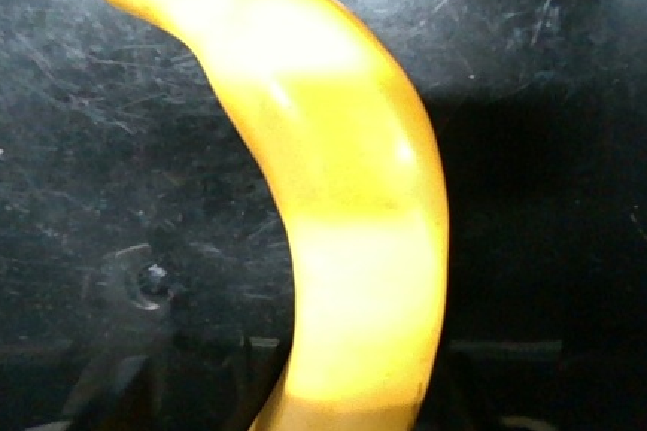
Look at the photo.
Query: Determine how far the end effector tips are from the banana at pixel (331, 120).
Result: 8.5 cm away.
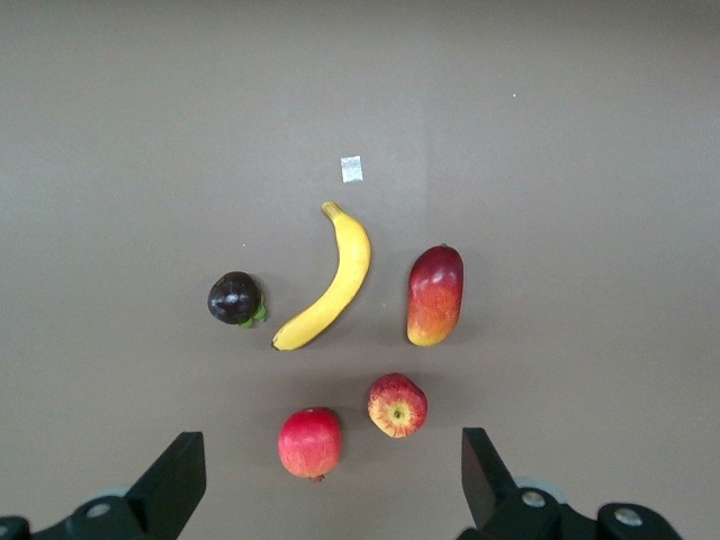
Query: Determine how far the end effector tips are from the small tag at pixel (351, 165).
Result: 41.8 cm away.
